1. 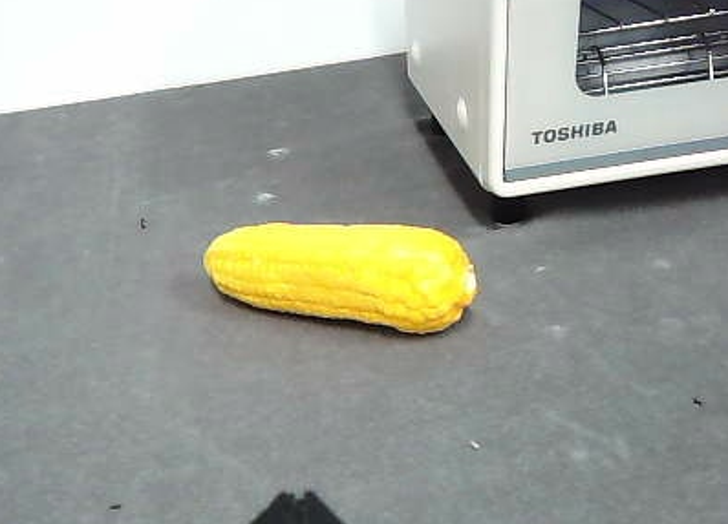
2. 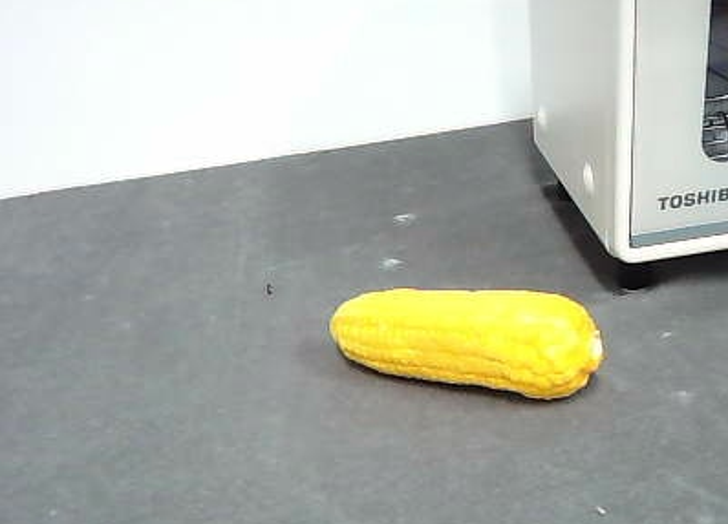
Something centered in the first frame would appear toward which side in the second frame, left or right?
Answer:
right
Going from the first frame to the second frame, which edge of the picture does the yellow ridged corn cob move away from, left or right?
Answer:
left
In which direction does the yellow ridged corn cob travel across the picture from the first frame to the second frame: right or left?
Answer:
right
